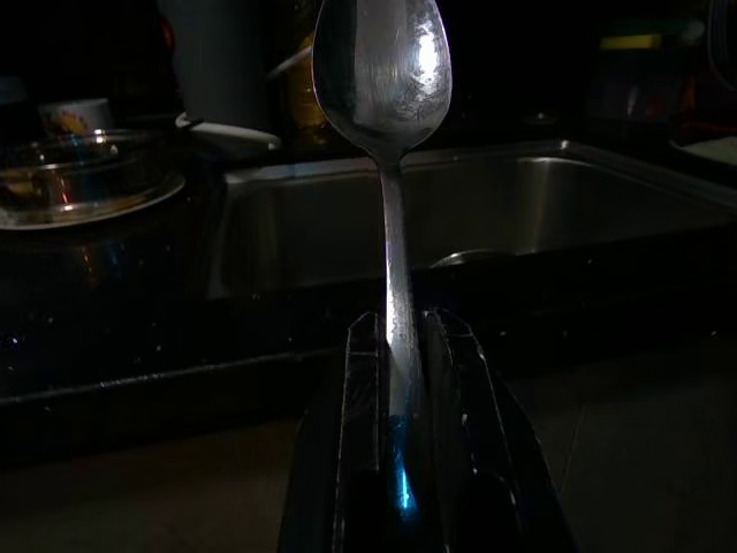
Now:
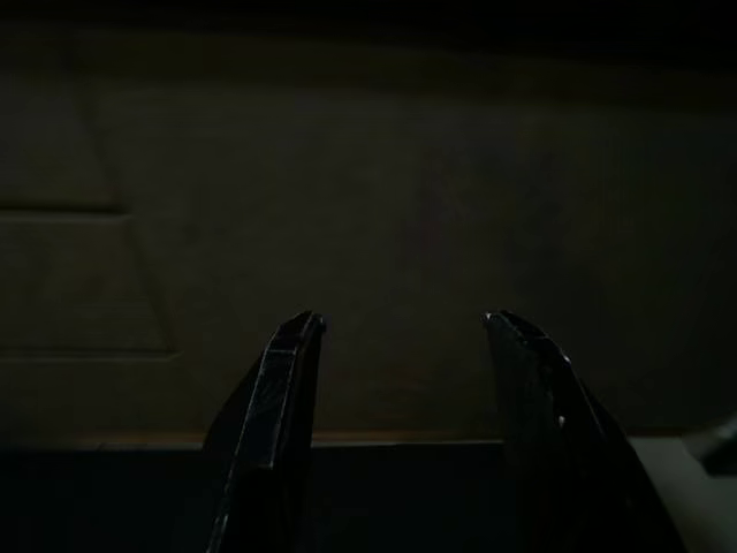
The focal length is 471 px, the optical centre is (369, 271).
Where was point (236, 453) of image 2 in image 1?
on the gripper
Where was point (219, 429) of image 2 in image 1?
on the gripper
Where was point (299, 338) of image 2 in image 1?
on the gripper
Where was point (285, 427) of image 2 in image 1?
on the gripper
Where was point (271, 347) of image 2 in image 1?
on the gripper
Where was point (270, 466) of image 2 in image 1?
on the gripper
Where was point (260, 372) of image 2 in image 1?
on the gripper
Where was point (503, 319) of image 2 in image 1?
on the gripper
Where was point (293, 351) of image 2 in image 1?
on the gripper
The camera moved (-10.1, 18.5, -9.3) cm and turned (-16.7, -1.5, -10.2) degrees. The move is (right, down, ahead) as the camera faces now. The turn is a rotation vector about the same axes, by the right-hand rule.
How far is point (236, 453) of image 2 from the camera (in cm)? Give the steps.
Same point in image 1: it moves with the camera, so can't triangulate
Depth ≈ 6.6 cm
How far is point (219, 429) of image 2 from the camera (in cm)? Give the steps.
Same point in image 1: it moves with the camera, so can't triangulate
Depth ≈ 7.2 cm
